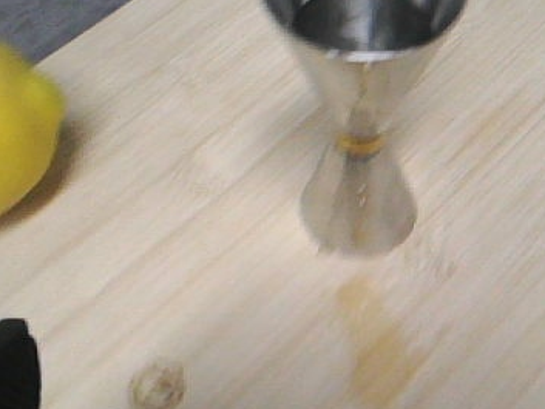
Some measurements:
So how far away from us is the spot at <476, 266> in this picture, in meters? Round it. I'd estimate 0.25 meters.
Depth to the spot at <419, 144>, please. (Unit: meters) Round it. About 0.28 meters.
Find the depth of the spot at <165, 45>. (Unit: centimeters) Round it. The camera is 31 centimeters from the spot at <165, 45>.
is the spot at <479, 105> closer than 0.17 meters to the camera No.
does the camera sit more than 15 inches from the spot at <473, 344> No.
